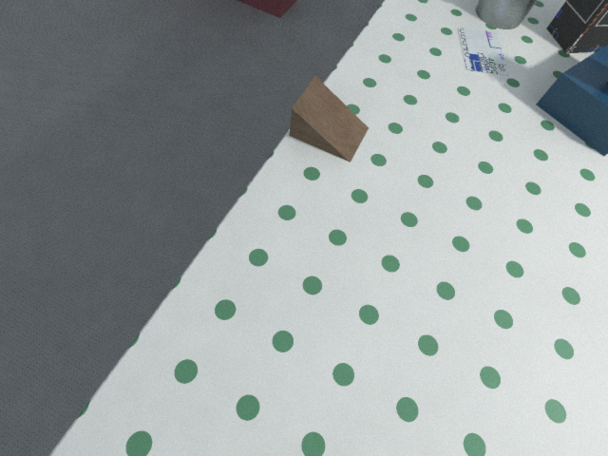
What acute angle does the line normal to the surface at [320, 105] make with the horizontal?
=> 62 deg
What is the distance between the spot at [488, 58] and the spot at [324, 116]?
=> 26.0 centimeters
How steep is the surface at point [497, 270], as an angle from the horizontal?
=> 0 deg
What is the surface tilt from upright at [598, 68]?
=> 90 deg
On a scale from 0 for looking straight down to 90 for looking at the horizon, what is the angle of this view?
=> 29 deg
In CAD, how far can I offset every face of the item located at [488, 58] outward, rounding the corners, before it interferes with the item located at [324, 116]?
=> 17.0 centimeters
